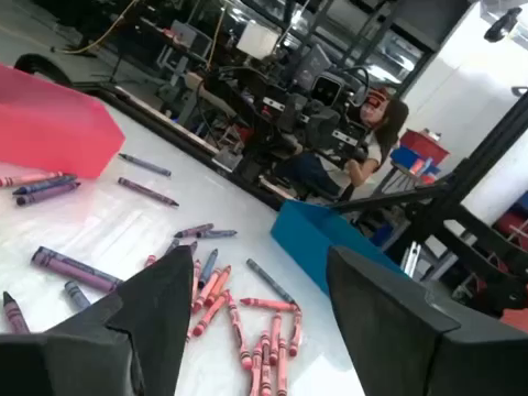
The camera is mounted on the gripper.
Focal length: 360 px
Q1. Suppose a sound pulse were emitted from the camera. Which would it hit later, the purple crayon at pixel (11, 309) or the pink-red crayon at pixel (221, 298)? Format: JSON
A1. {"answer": "the pink-red crayon"}

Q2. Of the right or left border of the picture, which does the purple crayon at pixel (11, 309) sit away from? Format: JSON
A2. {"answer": "right"}

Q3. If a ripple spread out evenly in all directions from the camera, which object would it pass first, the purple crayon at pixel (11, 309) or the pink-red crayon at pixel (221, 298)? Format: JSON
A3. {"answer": "the purple crayon"}

